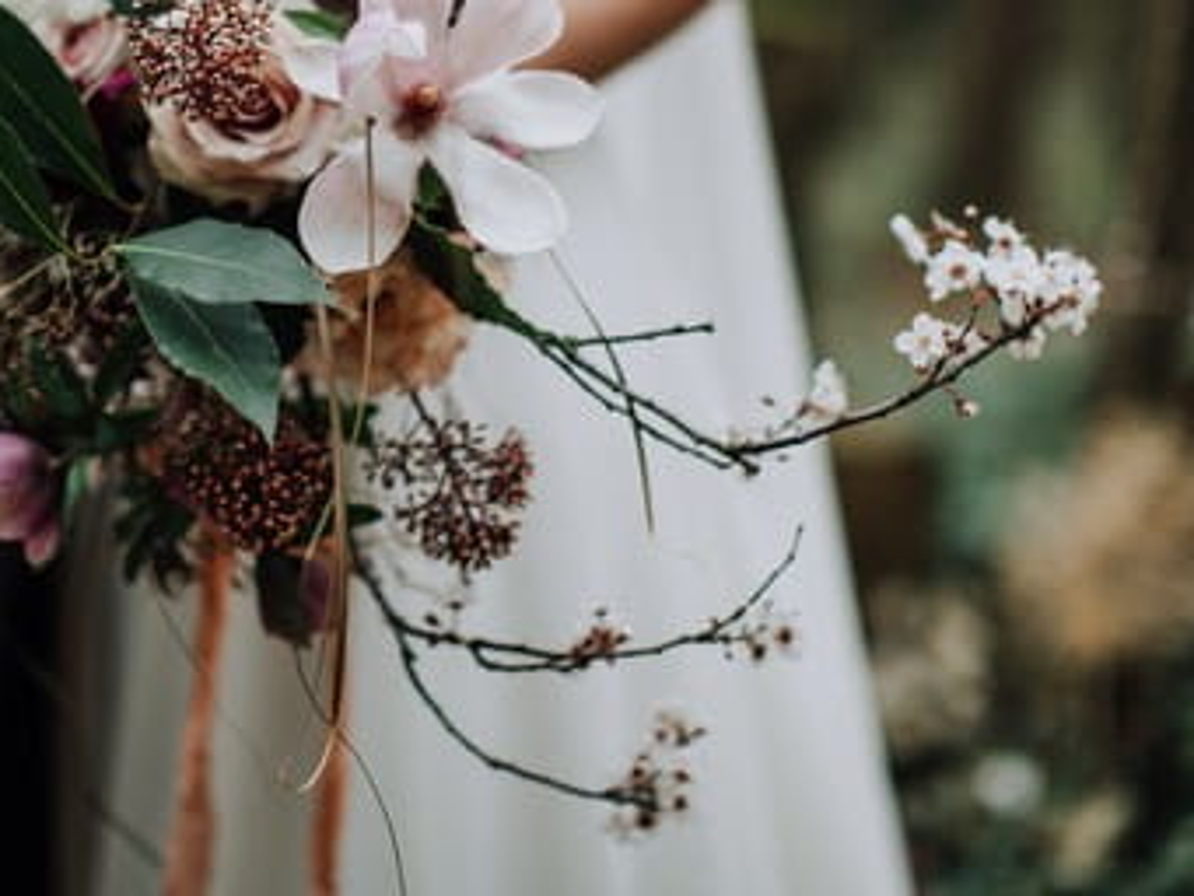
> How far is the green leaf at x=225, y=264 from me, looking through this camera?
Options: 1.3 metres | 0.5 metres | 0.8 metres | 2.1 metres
1.3 metres
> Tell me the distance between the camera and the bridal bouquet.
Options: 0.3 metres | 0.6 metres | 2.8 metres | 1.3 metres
1.3 metres
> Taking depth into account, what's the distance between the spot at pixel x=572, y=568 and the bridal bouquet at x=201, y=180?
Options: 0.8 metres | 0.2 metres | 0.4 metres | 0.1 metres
0.4 metres
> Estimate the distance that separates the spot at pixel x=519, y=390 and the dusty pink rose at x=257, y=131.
0.4 metres
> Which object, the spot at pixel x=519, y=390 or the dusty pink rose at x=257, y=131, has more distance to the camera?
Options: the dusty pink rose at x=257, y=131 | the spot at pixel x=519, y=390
the spot at pixel x=519, y=390
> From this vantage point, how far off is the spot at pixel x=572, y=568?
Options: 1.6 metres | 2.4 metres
1.6 metres
